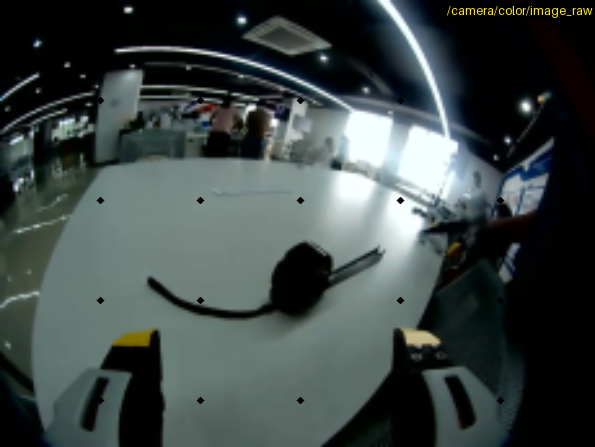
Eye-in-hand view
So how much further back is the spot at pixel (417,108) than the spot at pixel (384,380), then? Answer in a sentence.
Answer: Taking the spot at pixel (384,380) as the reference, the spot at pixel (417,108) is farther away by 3077 millimetres.
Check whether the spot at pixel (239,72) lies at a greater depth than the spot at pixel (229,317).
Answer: Yes
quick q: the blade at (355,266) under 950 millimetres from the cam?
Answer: Yes
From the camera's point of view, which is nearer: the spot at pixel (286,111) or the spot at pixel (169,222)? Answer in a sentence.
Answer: Comparing the spot at pixel (286,111) and the spot at pixel (169,222), the smaller distance from the camera belongs to the spot at pixel (169,222).
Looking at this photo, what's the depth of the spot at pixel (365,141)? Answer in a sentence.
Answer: Along the camera's viewing axis, the spot at pixel (365,141) is 4767 millimetres out.
